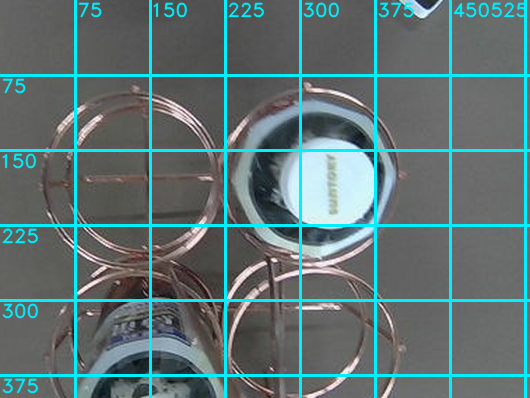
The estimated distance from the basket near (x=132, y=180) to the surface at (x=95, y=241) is 5 cm.
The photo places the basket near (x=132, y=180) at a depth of 44 cm.
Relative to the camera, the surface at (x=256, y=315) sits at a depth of 44 cm.
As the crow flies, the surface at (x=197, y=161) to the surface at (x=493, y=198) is 20 cm.
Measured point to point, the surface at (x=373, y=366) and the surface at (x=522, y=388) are 10 cm apart.
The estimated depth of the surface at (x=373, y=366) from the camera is 44 cm.
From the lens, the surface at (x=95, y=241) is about 44 cm away.
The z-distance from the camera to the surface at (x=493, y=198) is 45 cm.
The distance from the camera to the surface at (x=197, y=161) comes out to 44 cm.
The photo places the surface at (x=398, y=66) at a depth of 45 cm.
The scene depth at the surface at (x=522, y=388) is 45 cm.
